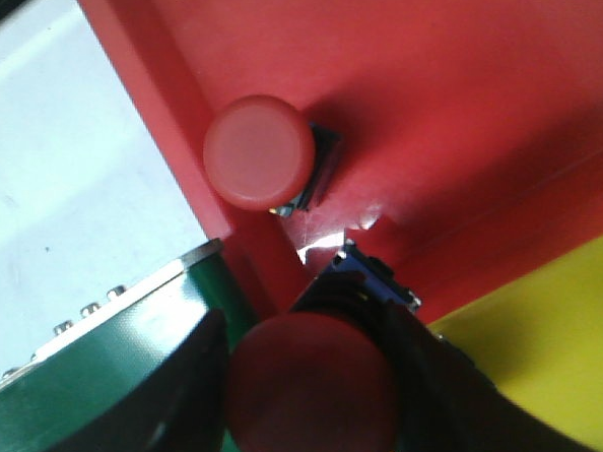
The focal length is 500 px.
Point (2, 302) sits twenty-eight centimetres from the camera.
When point (218, 122) and point (54, 194) are compared by distance to the camera, the closer is point (218, 122).
Comparing how far point (8, 299) and point (501, 297) are from the camera, the nearer is point (501, 297).
distance from point (501, 297) to point (54, 194) is roughly twenty-three centimetres
